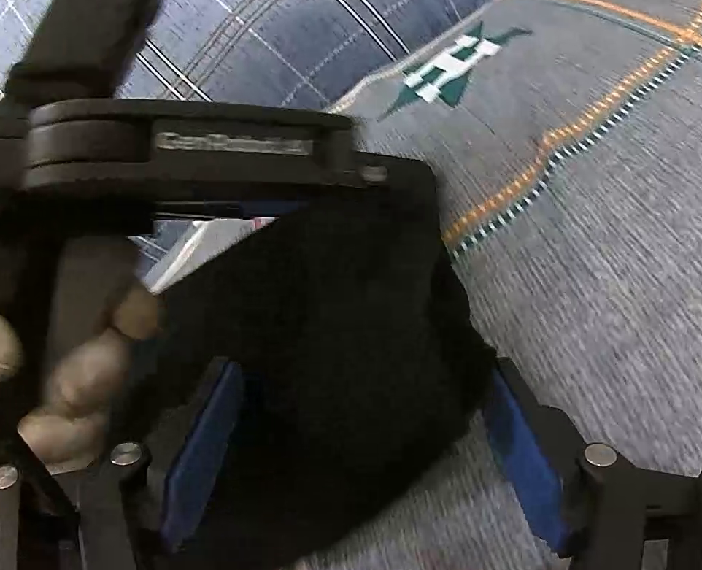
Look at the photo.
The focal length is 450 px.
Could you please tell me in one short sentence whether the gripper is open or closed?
The gripper is open.

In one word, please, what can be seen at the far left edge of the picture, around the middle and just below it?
Fingers

How far does the camera sit from pixel 665,14, in mm? No need to be exact.
Pixel 665,14 sits about 144 mm away.

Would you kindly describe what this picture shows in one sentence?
A black gripper with blue pads is over a dark black item lying on grey fabric with orange and green stitching, with blue plaid fabric behind and some blurry fingers at the left.

For this image, determine the depth of pixel 530,47. Use mm. No need to be exact.
Close to 202 mm.

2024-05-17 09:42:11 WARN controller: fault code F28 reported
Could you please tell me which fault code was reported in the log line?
The reported fault code was F28.

Are the camera and pixel 613,297 separated by more than 60 mm? (yes/no)
Yes.

distance camera the spot near 696,255
Use mm. No need to be exact.
99 mm, roughly.

